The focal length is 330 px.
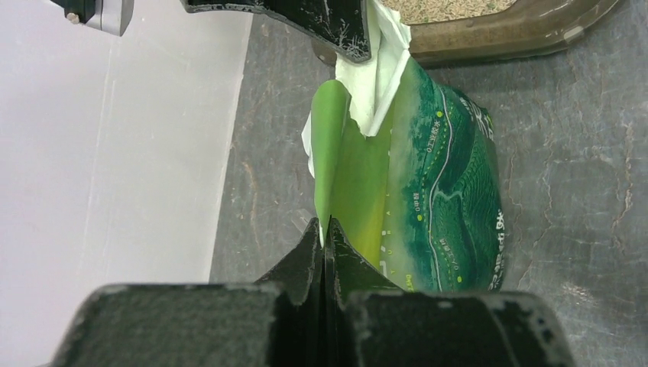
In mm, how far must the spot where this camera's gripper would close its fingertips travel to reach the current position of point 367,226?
52

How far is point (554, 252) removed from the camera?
1.037ft

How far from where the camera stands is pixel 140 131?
591mm

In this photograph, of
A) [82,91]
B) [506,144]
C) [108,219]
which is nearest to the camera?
[506,144]

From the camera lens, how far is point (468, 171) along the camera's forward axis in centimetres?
27.8

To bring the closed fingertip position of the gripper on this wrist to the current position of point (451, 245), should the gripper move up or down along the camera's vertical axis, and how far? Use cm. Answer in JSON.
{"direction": "down", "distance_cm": 3.0}

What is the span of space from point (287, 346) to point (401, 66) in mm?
193

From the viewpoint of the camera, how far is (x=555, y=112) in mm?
324

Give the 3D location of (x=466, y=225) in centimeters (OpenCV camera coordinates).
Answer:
(11.6, 3.5, 27.8)

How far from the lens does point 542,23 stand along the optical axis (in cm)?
26.6

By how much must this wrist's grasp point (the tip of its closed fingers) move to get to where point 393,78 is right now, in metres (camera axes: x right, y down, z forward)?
(0.041, -0.084, 0.056)

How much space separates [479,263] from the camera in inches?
11.48

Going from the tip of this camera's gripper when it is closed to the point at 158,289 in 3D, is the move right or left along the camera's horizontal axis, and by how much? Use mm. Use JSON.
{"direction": "left", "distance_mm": 16}

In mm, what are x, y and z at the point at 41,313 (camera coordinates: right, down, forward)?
(-467, 211, 531)

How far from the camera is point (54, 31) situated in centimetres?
48.6

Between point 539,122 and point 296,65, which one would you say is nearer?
point 539,122

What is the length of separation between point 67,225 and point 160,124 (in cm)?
22.6

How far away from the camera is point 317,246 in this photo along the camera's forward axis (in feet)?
0.355

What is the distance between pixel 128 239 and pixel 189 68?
342mm

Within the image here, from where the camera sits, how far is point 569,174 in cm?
31.3

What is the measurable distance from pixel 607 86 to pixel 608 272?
0.168 metres

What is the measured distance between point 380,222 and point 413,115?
7.9 cm

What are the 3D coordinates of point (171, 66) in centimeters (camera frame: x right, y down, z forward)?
(-29.2, -21.9, 60.7)

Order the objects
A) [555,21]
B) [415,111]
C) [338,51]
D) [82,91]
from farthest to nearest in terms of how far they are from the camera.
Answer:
[82,91] > [555,21] > [415,111] > [338,51]

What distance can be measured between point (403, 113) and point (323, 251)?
0.147 m

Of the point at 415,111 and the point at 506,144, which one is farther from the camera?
the point at 506,144

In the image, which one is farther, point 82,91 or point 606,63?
point 82,91
